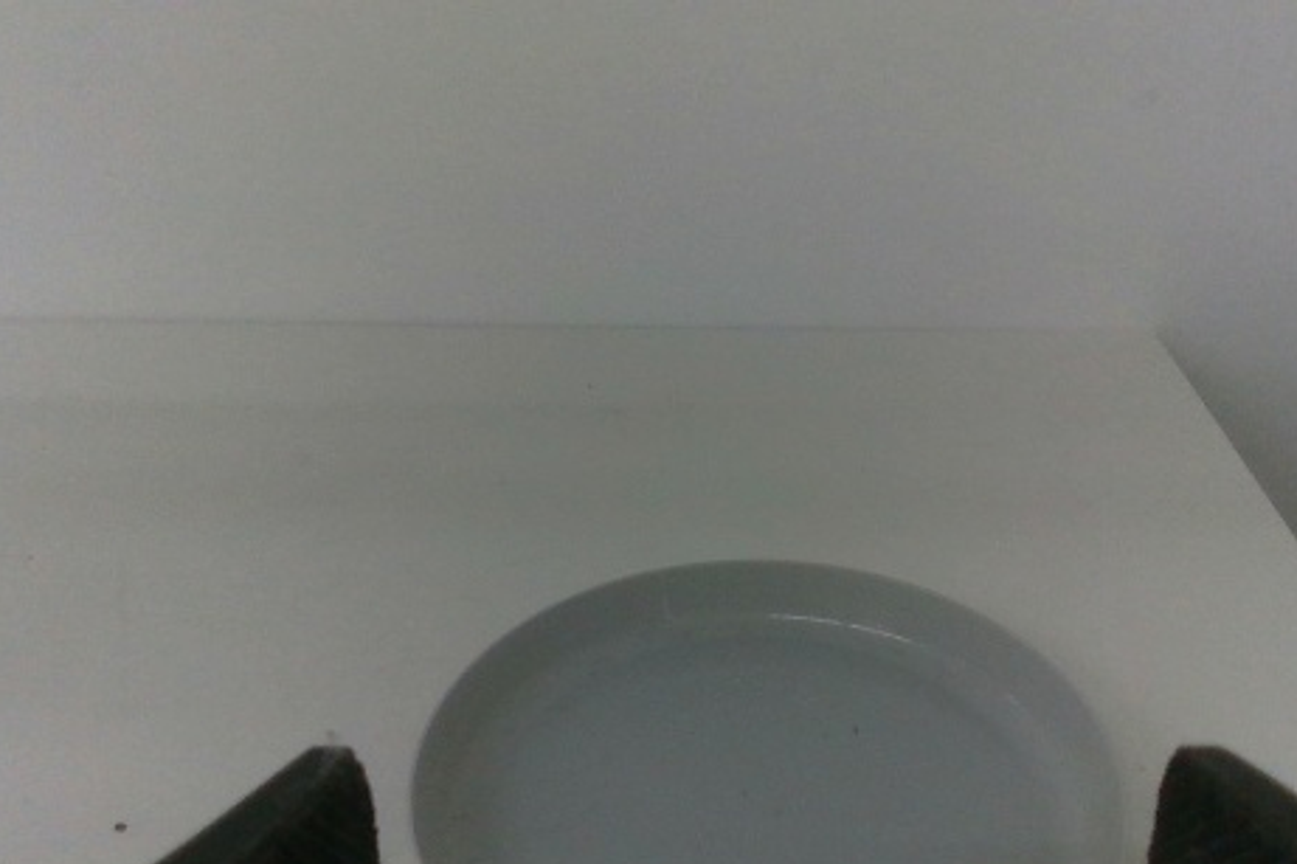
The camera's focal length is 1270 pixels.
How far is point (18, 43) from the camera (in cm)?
57.2
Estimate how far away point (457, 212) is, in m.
0.609
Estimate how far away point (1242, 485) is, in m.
0.516
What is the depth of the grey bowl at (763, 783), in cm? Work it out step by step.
True size ≈ 18.7 cm
Opposite edges: (412, 788), (1123, 788)
Size in pixels = 1123 − 412 = 711 px
Depth = focal length × true size / size in pixels = 1270 × 18.7 / 711 = 33.4 cm
